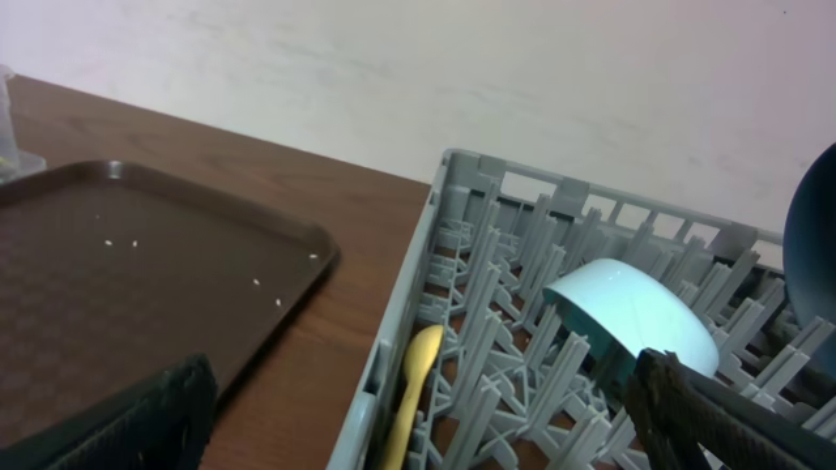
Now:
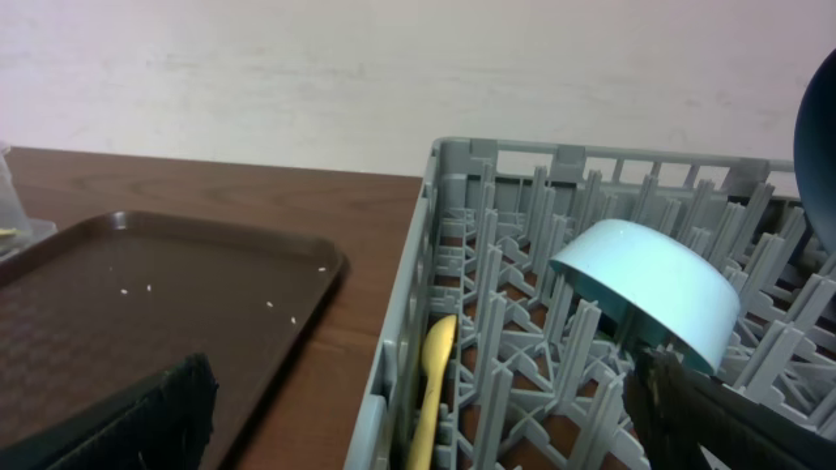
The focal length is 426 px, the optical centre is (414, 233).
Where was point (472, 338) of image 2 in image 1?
[454, 351]
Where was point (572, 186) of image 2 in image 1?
[570, 219]
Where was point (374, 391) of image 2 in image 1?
[365, 388]
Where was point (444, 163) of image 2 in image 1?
[451, 174]
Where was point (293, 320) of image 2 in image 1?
[277, 302]
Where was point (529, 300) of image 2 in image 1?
[513, 323]
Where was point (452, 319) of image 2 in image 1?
[439, 329]
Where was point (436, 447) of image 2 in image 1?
[408, 452]
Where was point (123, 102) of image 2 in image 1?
[136, 51]
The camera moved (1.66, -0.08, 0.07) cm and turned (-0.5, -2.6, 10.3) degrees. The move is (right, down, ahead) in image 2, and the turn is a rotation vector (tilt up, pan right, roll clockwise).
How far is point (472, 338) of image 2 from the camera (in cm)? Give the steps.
Same point in image 1: (454, 351)
Lens distortion: small
Corrected for the turn = (454, 351) rotated by (0.5, 2.6, -10.3) degrees = (494, 337)
Shift in x = 494 − 472 = 22 px
Pixels from centre = 494 − 414 = 80 px
Depth = (focal length × move right − pixels from centre × move ahead) / shift = (426 × 1.66 − 80 × 0.07) / 22 = (707.16 − 5.6) / 22 = 701.56 / 22 = 31.9 cm
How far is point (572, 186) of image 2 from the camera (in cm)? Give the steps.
Same point in image 1: (570, 219)
Lens distortion: small
Corrected for the turn = (570, 219) rotated by (0.5, 2.6, -10.3) degrees = (587, 185)
Shift in x = 587 − 572 = 15 px
Pixels from centre = 587 − 414 = 173 px
Depth = (focal length × move right − pixels from centre × move ahead) / shift = (426 × 1.66 − 173 × 0.07) / 15 = (707.16 − 12.11) / 15 = 695.05 / 15 = 46.3 cm
